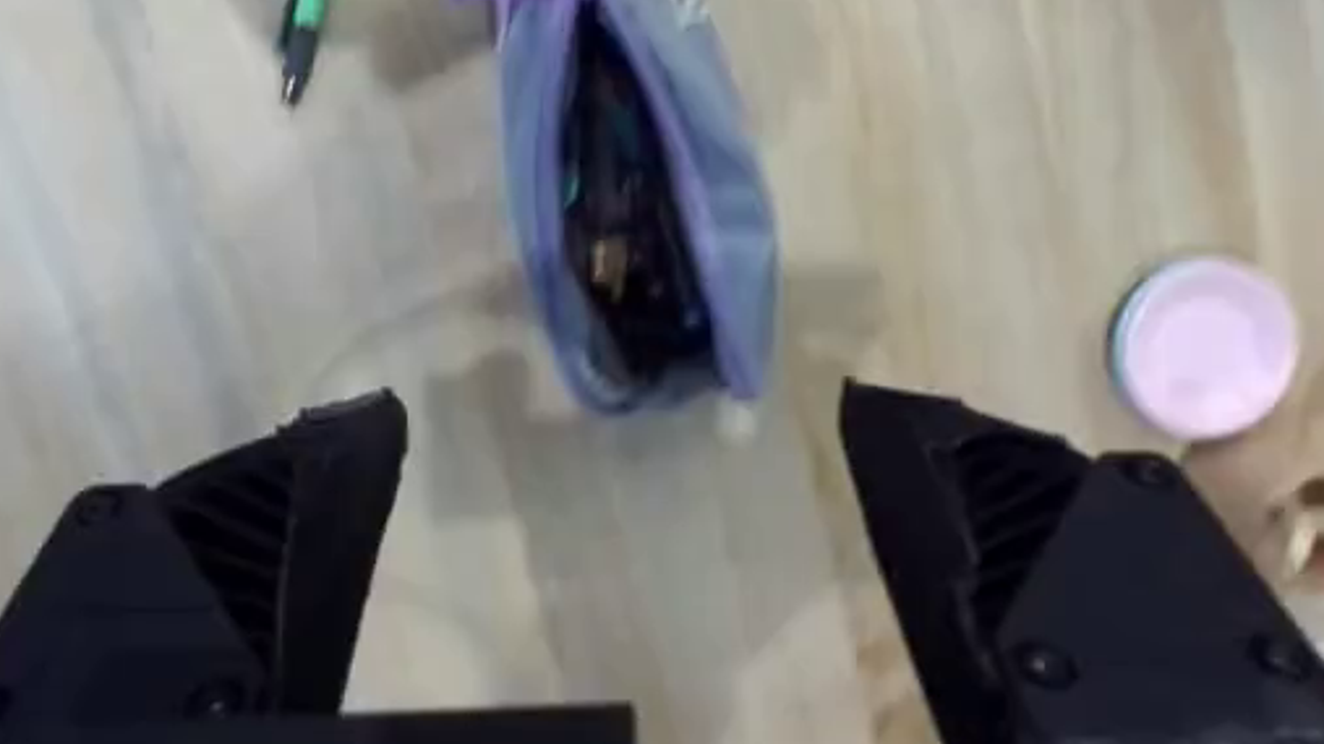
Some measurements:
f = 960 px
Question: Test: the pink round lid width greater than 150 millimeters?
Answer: nope

